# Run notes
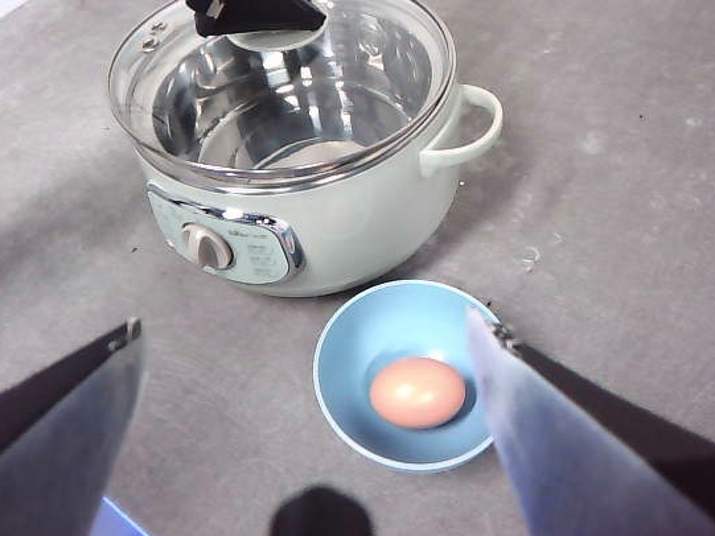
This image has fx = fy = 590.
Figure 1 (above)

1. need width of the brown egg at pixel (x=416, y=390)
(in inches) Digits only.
1.6
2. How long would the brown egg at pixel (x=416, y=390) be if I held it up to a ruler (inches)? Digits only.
2.3
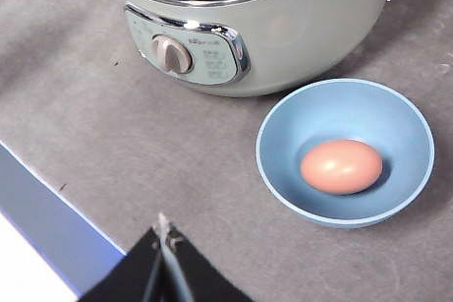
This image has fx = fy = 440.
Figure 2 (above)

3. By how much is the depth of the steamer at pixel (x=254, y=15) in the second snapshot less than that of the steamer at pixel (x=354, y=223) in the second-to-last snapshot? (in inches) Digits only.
2.2
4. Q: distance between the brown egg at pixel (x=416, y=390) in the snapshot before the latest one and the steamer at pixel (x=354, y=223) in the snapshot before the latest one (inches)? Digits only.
4.3
